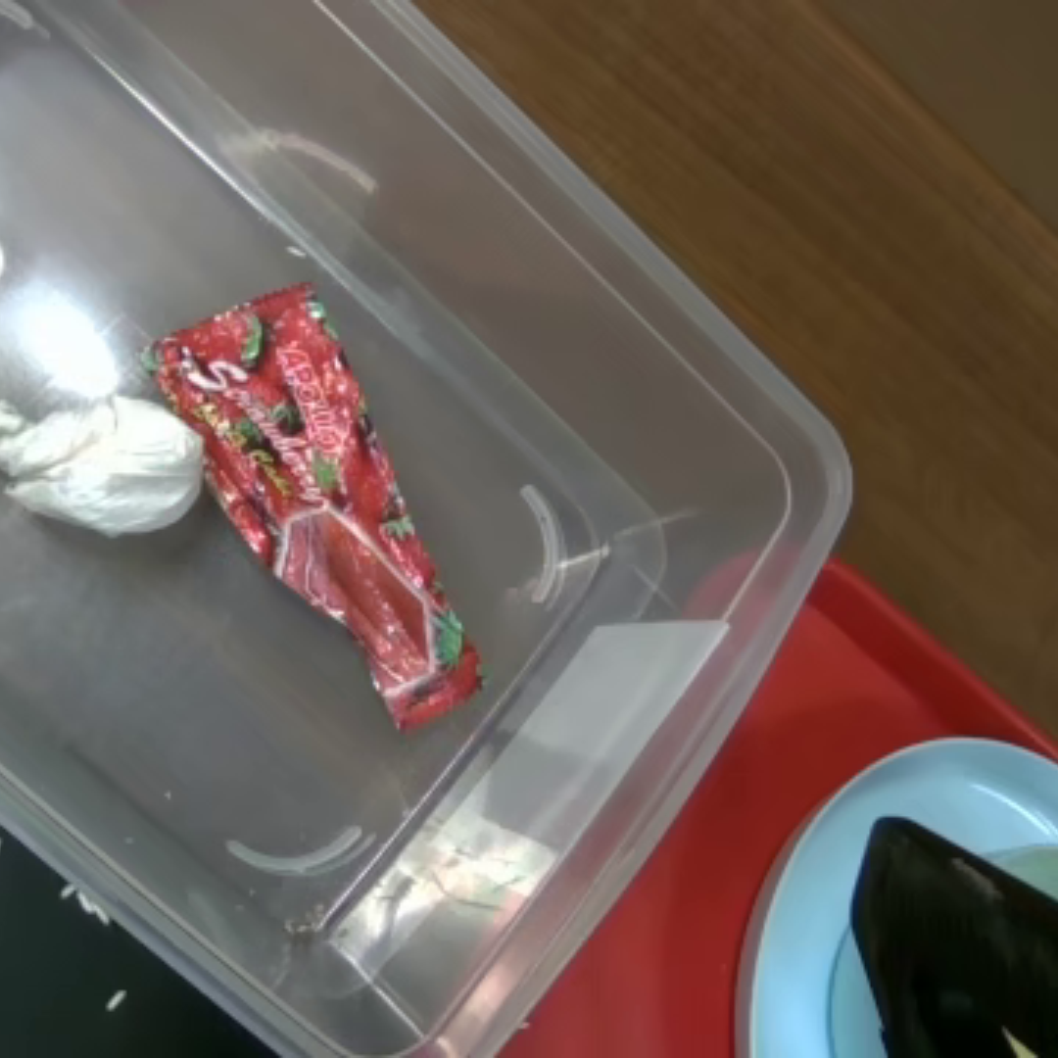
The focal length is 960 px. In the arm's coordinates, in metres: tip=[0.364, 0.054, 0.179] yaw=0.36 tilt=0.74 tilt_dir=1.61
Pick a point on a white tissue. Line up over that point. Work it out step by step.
White tissue: at (101, 465)
Where the gripper would land: (215, 796)
Gap right in the image ≈ -0.037 m
Gap up in the image ≈ 0.083 m
Image right, in the arm's axes = (cos(yaw), sin(yaw)) = (cos(0.36), sin(0.36)) = (0.936, 0.352)
Image up, in the arm's axes = (-sin(yaw), cos(yaw)) = (-0.352, 0.936)
Move = gap right · image right + gap up · image up = -0.037 · (0.936, 0.352) + 0.083 · (-0.352, 0.936) = (-0.064, 0.065) m
Target = tip + move = (0.364, 0.054) + (-0.064, 0.065) = (0.300, 0.119) m
Distance to move = √((-0.064)² + 0.065²) = 0.091 m
Lined up before moving (within 0.02 m)? 0.091 ≥ 0.02, so no
